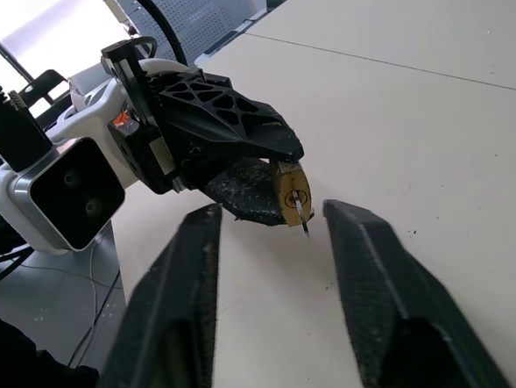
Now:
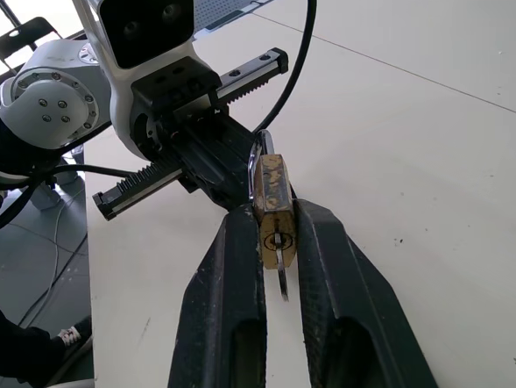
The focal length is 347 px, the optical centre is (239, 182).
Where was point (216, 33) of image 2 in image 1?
[216, 57]
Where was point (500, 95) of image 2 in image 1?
[494, 74]
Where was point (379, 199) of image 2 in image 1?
[389, 194]
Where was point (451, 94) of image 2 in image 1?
[446, 81]
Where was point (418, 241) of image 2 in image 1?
[431, 230]
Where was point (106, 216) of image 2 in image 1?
moved
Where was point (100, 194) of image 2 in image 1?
moved
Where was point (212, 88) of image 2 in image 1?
moved
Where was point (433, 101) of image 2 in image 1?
[429, 90]
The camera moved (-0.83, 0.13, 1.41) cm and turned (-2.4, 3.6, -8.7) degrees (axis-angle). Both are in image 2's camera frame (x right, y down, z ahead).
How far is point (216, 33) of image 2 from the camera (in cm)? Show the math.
Same point in image 1: (216, 57)
Lens distortion: small
With the camera's turn undone = (216, 57) rotated by (2.4, -3.6, 8.7) degrees = (214, 36)
Disparity in y = 36 - 33 = 3 px, too small to triangulate
Depth by eye ≈ 65.5 cm
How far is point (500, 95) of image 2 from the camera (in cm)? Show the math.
Same point in image 1: (494, 74)
Lens distortion: small
With the camera's turn undone = (494, 74) rotated by (2.4, -3.6, 8.7) degrees = (478, 100)
Disparity in x = 478 - 500 = -22 px
Pixels from centre = 478 - 239 = 239 px
Depth = (focal length * move right - pixels from centre * move ahead) / disparity = (347 * (-0.83) - 239 * 1.41) / (-22) = (-288.01 - 336.99) / (-22) = -625 / (-22) = 28.4 cm
